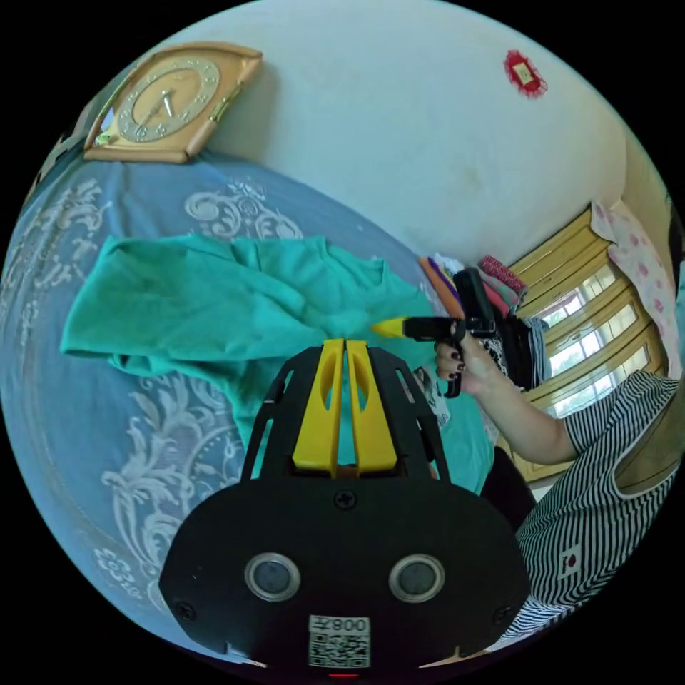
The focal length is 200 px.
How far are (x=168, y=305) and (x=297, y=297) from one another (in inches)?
8.33

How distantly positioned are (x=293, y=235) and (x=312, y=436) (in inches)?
19.89

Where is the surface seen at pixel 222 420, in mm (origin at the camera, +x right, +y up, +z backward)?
(-146, -84, -202)

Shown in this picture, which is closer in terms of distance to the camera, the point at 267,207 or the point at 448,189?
the point at 267,207

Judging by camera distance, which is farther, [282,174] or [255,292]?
[282,174]

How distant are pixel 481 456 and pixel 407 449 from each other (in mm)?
733

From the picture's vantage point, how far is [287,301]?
0.334 m

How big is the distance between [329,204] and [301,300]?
0.593 m

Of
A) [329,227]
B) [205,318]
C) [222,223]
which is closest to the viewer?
[205,318]

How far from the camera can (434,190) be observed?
0.769 metres

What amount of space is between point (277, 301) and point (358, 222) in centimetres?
66.6

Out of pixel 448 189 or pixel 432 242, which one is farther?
pixel 432 242

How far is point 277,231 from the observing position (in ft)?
1.360

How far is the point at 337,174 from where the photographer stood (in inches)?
25.24

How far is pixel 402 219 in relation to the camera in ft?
3.001

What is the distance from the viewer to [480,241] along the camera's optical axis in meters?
1.164

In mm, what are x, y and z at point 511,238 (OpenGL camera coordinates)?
(1370, 916, -1169)

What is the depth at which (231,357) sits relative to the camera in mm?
227

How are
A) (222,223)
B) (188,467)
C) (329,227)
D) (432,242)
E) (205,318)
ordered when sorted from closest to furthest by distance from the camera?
(188,467) → (205,318) → (222,223) → (329,227) → (432,242)

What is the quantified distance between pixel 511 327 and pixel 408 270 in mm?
959

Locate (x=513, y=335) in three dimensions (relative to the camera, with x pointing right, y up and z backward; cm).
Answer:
(118.0, 9.7, -112.3)

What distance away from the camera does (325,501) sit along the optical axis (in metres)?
0.047

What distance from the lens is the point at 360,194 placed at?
74.7 cm
